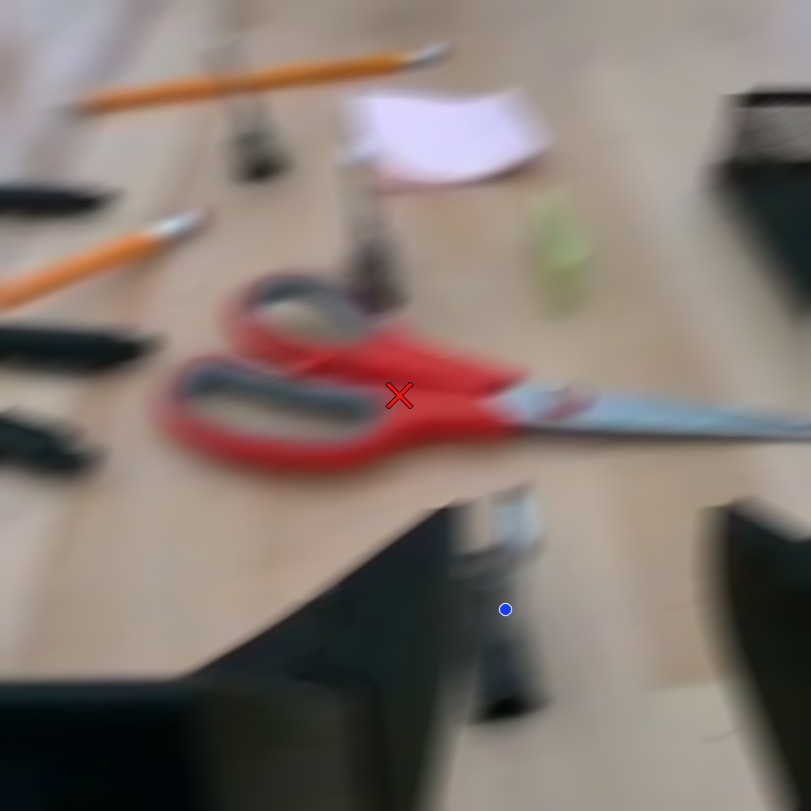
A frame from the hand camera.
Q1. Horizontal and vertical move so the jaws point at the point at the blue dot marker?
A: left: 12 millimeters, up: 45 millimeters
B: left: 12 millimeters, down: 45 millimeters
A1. B: left: 12 millimeters, down: 45 millimeters

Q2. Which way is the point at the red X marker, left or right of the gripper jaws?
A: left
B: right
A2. A: left

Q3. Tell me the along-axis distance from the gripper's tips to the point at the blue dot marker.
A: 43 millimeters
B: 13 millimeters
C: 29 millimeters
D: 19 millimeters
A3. A: 43 millimeters

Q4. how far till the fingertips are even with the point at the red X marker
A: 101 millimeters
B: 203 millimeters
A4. A: 101 millimeters

